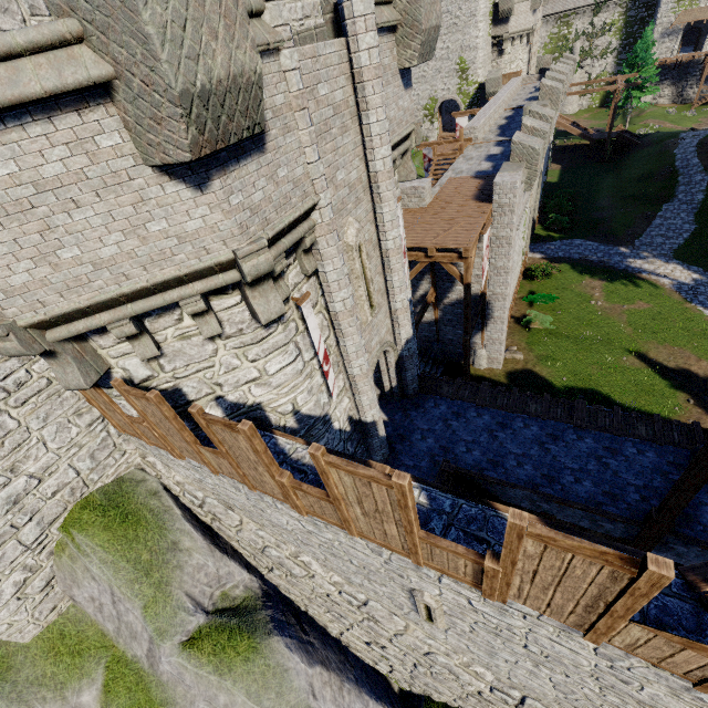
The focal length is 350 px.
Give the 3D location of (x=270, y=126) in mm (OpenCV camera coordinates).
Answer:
(-1191, -3241, 5047)

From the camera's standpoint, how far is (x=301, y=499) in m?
5.43

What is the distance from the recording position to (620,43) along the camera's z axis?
5469 cm

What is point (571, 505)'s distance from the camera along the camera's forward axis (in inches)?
373

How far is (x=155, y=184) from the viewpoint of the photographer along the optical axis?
4.25 meters

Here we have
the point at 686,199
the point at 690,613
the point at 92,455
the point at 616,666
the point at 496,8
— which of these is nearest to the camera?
the point at 690,613

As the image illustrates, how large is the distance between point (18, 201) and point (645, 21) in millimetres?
82195

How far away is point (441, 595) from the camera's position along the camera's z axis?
552 centimetres

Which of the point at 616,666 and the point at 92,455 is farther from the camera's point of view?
the point at 92,455

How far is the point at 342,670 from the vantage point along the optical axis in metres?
9.41

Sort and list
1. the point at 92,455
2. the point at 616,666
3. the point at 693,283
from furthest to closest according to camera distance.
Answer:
the point at 693,283
the point at 92,455
the point at 616,666

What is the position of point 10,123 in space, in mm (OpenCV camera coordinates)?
(-3478, -2335, 3584)

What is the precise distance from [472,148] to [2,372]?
25738 mm

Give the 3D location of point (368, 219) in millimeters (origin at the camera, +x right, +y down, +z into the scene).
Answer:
(380, -3417, 9000)

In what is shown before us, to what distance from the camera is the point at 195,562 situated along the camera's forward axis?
8.29 metres

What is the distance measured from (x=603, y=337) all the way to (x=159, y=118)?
25214 mm

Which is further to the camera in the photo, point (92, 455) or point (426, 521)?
point (92, 455)

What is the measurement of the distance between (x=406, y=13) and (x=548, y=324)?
20.2 m

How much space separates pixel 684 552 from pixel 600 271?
23879 millimetres

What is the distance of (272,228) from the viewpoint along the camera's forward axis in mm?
5352

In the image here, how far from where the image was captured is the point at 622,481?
31.9 ft

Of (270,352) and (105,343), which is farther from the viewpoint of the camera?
(270,352)

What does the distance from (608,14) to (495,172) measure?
62.1m
